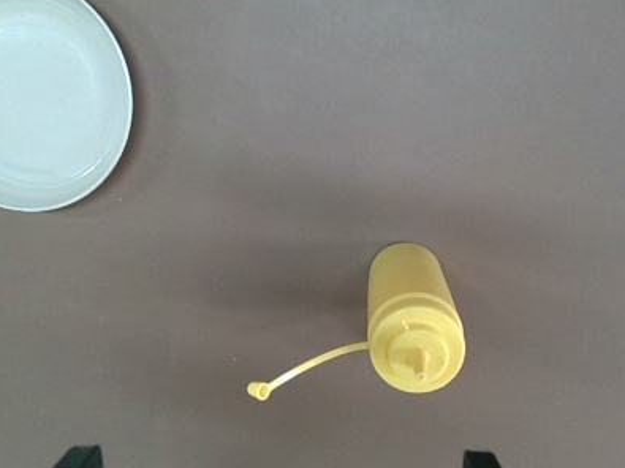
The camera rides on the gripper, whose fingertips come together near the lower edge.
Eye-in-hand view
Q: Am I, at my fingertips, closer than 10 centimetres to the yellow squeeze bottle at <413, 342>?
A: Nope
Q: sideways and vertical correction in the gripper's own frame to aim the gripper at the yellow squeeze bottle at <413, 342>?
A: Right by 6.7 centimetres, down by 2.9 centimetres
